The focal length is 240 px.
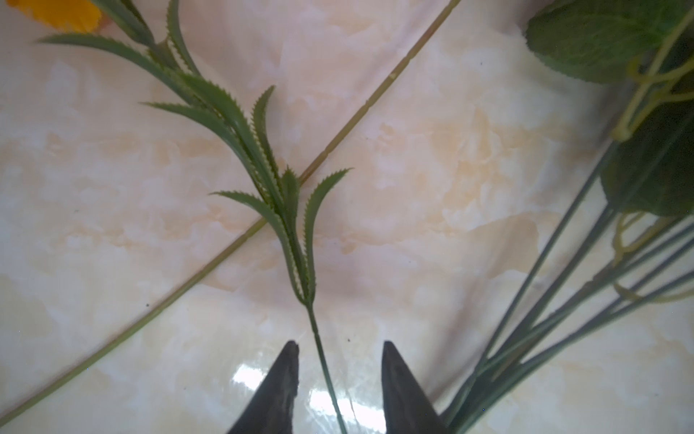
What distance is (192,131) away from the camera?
4.30 inches

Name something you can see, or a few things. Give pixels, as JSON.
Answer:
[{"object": "orange bloom", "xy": [63, 13]}]

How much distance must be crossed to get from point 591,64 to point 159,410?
8.78 inches

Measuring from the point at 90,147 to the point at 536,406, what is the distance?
0.793ft

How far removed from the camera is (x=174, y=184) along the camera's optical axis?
110mm

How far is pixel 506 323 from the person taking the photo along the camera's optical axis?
119 millimetres

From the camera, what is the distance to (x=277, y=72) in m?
0.109

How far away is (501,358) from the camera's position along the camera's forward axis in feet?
0.329

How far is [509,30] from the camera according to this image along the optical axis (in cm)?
11.2

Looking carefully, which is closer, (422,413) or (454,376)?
(422,413)

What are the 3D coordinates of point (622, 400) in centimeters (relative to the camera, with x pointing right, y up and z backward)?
(14.5, -8.7, -12.3)

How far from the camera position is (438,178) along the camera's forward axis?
0.114 meters

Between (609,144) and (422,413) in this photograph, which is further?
(609,144)

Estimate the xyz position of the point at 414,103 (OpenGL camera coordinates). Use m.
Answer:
(0.036, 0.049, -0.112)

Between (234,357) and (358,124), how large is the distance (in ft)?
0.385

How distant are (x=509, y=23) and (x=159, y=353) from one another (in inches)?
8.55

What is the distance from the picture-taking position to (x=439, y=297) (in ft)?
0.383
